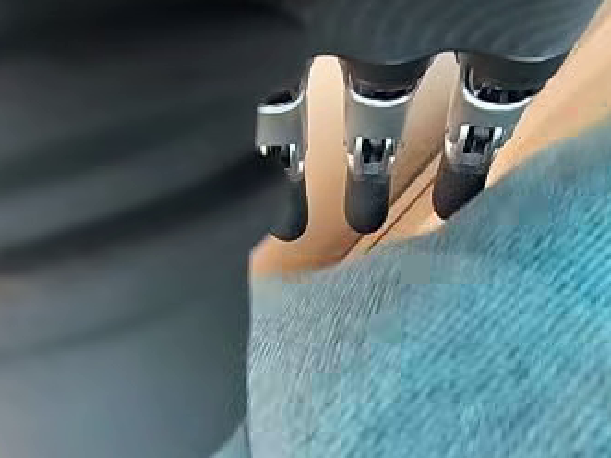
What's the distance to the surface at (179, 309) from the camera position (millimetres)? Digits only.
61
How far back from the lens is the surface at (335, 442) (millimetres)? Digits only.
131
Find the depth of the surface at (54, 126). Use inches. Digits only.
1.9
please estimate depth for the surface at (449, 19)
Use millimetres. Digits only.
81
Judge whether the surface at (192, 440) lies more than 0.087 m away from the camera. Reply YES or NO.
NO
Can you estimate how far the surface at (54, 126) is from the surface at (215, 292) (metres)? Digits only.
0.024
